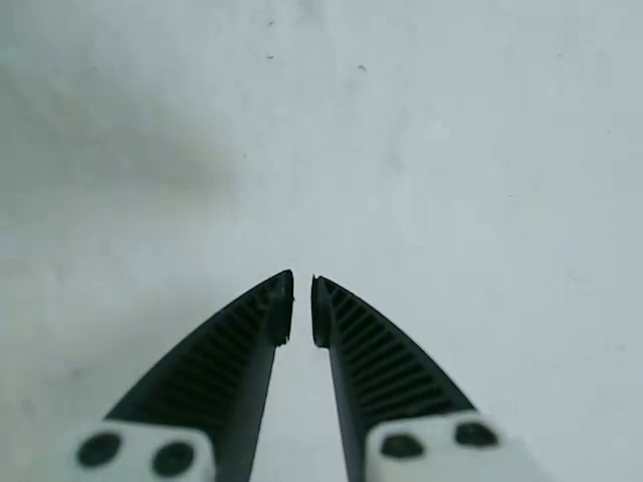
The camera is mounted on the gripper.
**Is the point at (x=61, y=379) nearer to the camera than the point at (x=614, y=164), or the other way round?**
the point at (x=61, y=379)

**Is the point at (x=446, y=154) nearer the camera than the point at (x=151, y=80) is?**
no

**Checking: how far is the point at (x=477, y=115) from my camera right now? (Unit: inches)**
6.8 in

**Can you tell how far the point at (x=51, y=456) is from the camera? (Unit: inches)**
2.8 in

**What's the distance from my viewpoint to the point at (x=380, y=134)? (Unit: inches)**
6.5 in

